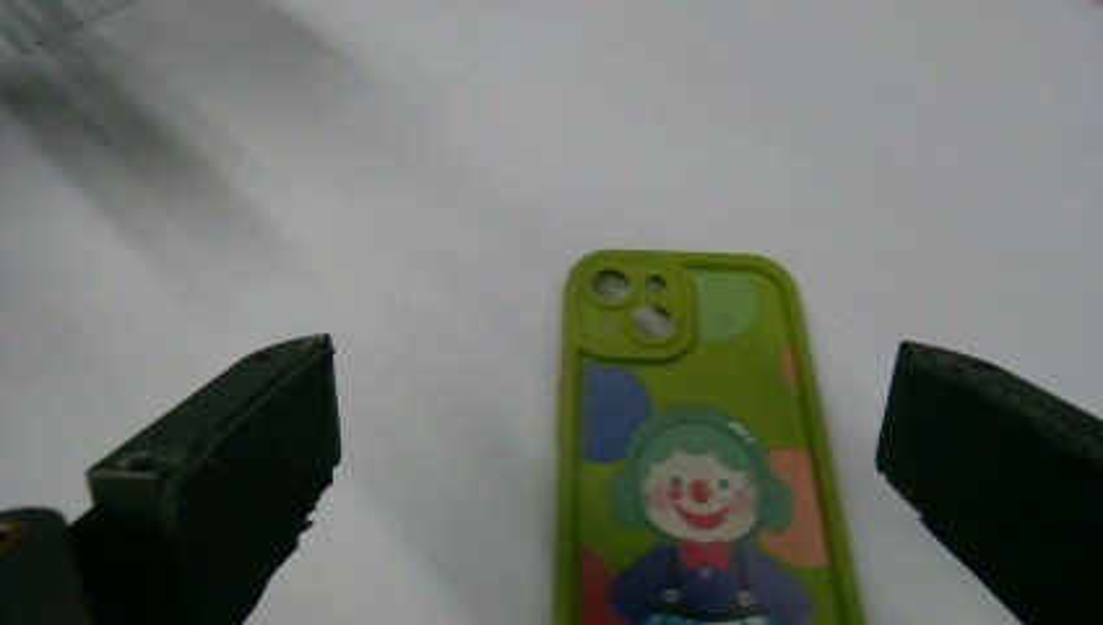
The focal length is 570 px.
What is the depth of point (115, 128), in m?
0.239
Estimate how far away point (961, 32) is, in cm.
26.3
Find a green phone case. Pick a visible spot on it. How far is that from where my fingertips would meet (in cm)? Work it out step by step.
Where the fingertips would meet: pixel (595, 345), depth ≈ 11.2 cm
Green phone case: pixel (703, 537), depth ≈ 14.3 cm
Forward = object depth − fingertip depth = 14.3 − 11.2 = 3.1 cm
Right of the fingertips ≈ 3.0 cm
Down from the fingertips ≈ 5.1 cm
Total distance = √(forward² + right² + down²) = √(3.1² + 3.0² + 5.1²) = 6.7 cm
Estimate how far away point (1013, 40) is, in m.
0.259
